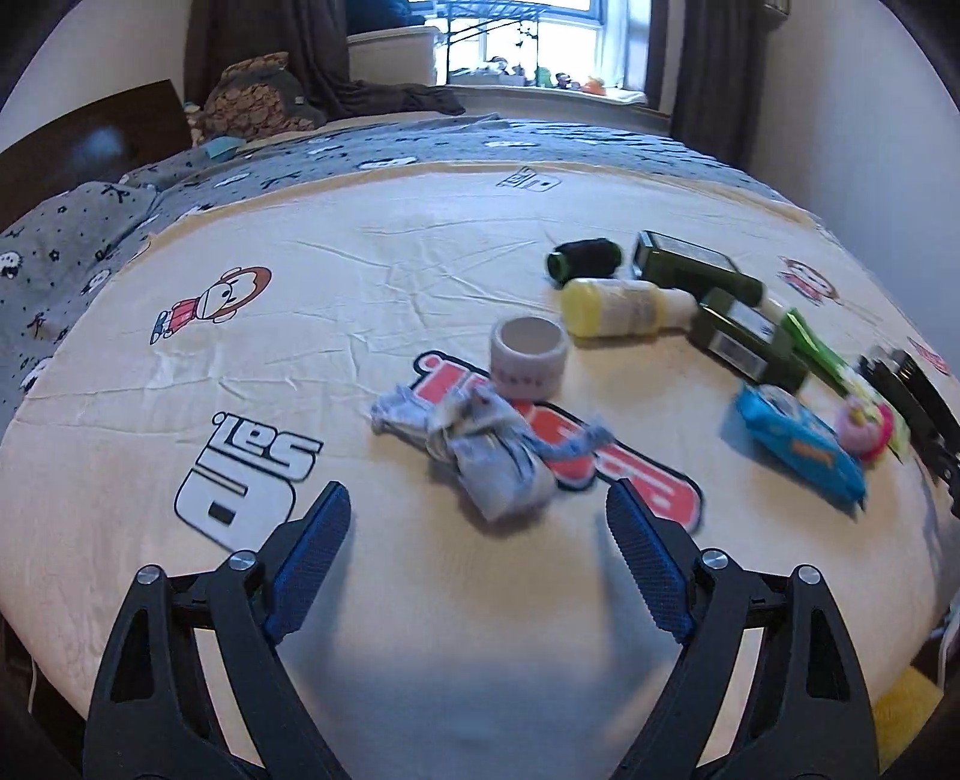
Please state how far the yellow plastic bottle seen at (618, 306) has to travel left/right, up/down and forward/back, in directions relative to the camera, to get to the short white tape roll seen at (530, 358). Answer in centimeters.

4.9 cm to the left; 2.9 cm down; 2.9 cm back

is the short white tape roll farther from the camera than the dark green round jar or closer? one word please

Closer

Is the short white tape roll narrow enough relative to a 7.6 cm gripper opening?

Yep

